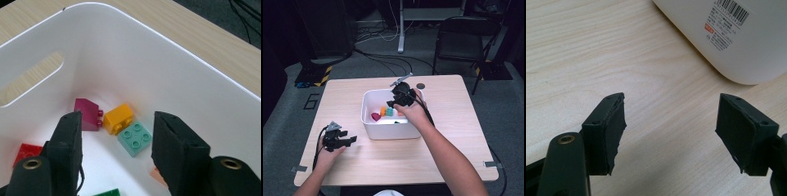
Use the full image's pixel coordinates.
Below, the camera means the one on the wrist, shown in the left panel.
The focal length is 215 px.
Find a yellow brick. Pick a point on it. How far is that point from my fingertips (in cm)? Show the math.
Where the fingertips would meet: pixel (115, 126), depth ~ 11.2 cm
Yellow brick: pixel (117, 117), depth ~ 27.0 cm
Forward = object depth - fingertip depth = 27.0 - 11.2 = 15.8 cm
Right of the fingertips ~ 1.5 cm
Down from the fingertips ~ -0.2 cm
Straight-line distance = sqrt(forward**2 + right**2 + down**2) = sqrt(15.8**2 + 1.5**2 + (-0.2)**2) = 15.9 cm
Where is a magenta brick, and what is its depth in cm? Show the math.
Pixel: (87, 113)
Edges: (88, 100), (88, 130)
Size in the image = 130 - 100 = 30 px
True size ~ 3.9 cm
Distance from the camera = focal length * true size / size in the image = 215 * 3.9 / 30 = 27.9 cm
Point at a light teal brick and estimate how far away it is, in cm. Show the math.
Pixel: (134, 137)
Edges: (123, 147), (146, 128)
Size in the image = sqrt((146 - 123)**2 + (147 - 128)**2) = 30 px
True size ~ 3.8 cm
Distance from the camera = focal length * true size / size in the image = 215 * 3.8 / 30 = 27.2 cm
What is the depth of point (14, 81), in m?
0.340
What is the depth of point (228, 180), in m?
0.060
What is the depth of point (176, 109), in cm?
21.4
